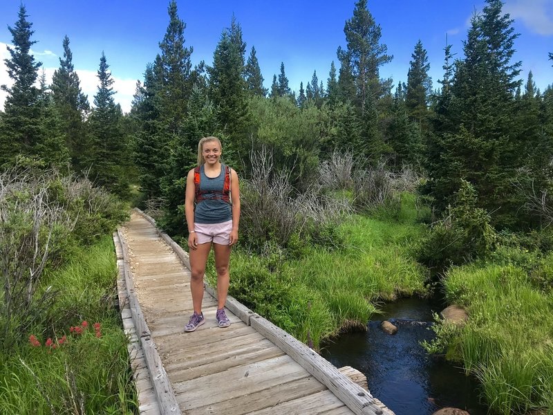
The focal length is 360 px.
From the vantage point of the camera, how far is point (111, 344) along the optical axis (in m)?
3.70

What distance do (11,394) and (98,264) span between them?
13.2 ft

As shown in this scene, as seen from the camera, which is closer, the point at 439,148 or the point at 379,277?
the point at 379,277

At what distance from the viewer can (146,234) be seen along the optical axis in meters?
10.7

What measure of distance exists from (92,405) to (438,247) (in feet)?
28.1

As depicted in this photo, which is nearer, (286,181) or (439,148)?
(286,181)

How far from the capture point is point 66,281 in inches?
247

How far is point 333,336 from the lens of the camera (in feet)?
20.4

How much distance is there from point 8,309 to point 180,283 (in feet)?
8.75

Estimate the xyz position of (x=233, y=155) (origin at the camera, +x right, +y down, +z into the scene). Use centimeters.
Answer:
(-149, -178, 1242)

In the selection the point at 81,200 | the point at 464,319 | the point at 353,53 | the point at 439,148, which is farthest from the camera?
the point at 353,53

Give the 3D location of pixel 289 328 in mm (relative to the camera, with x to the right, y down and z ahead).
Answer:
(198, 1769, 5277)

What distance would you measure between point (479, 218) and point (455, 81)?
24.2 ft

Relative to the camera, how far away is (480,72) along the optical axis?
39.2 ft

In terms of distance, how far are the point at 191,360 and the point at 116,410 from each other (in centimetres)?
90

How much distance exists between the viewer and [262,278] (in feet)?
17.5

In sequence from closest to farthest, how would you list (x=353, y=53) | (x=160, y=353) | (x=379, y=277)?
(x=160, y=353)
(x=379, y=277)
(x=353, y=53)

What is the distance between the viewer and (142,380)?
3.08 metres

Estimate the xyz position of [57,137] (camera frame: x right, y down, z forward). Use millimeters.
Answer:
(-11819, -3753, 19438)

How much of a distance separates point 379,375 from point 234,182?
353cm

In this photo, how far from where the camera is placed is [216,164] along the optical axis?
3.82 m

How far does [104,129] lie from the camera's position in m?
20.3

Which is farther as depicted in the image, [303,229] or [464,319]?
[303,229]
